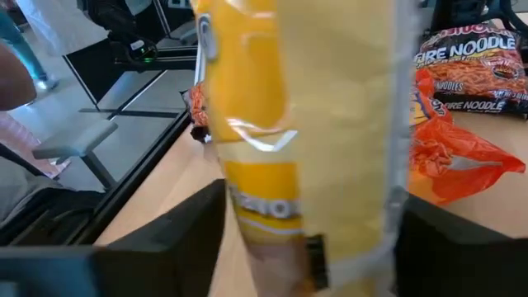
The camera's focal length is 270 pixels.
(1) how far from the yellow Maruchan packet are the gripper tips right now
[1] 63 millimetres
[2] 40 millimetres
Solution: 1
